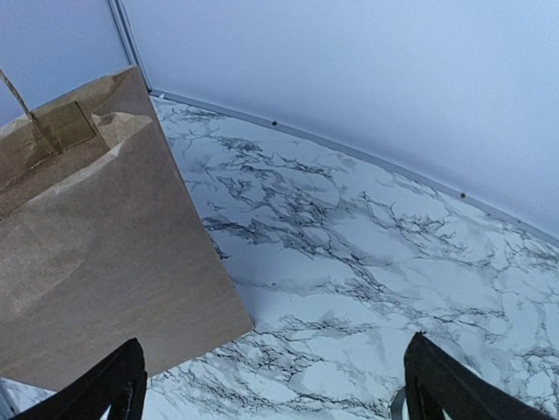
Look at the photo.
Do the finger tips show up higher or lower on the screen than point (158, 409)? higher
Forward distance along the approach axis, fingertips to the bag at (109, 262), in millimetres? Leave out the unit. 72
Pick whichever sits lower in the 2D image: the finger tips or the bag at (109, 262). the finger tips
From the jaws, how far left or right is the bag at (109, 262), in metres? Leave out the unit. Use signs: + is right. -0.100
